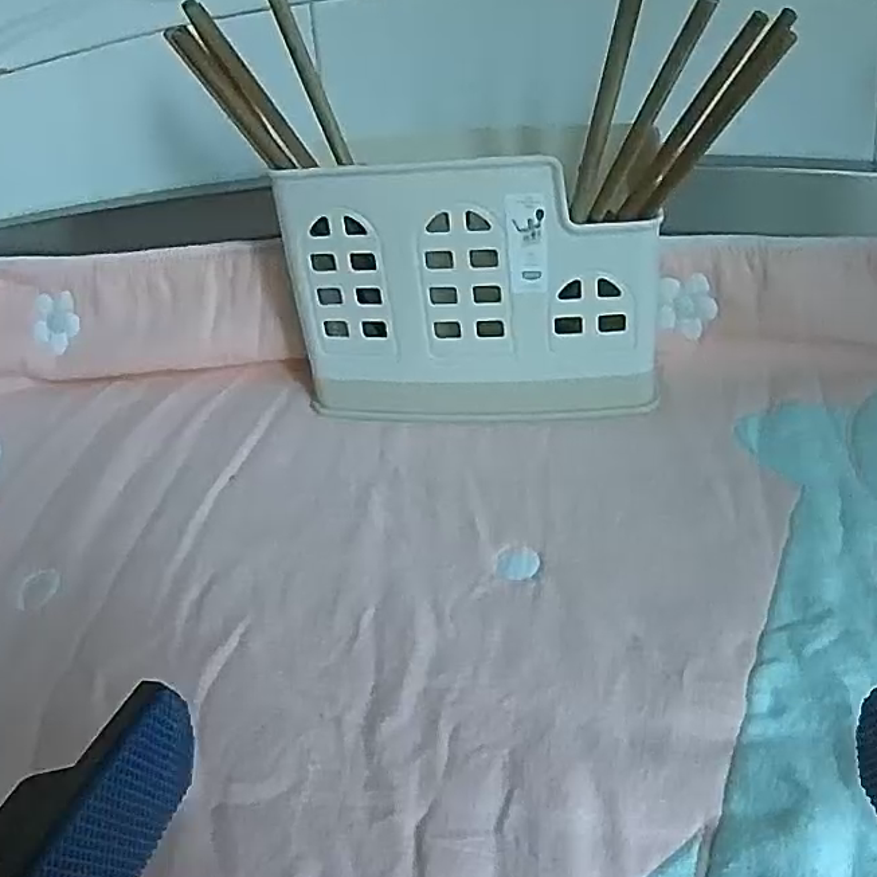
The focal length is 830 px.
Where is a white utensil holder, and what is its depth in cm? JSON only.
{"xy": [450, 292], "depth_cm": 40.6}
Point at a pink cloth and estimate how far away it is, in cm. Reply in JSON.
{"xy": [442, 759], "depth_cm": 26.7}
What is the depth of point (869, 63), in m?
0.412
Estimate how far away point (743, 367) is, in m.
0.470
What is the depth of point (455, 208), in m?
0.380
